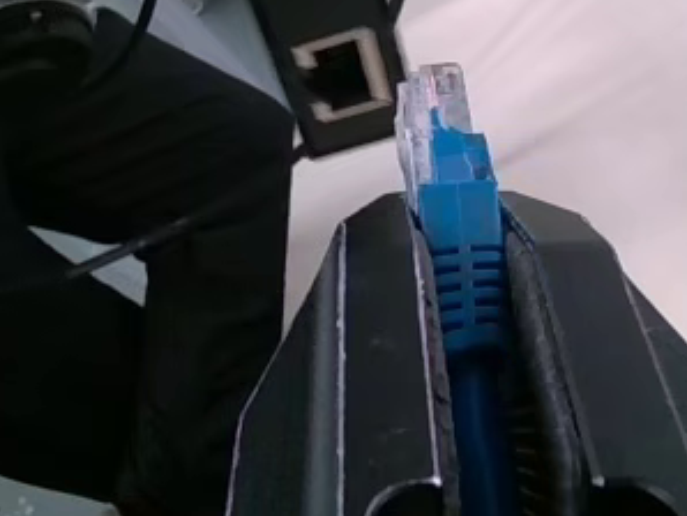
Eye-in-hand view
The distance from the camera to point [660, 1] is 306 millimetres.
The distance from the camera to point [169, 335] is 840 millimetres.
The distance from the camera to point [24, 425] is 867 millimetres.
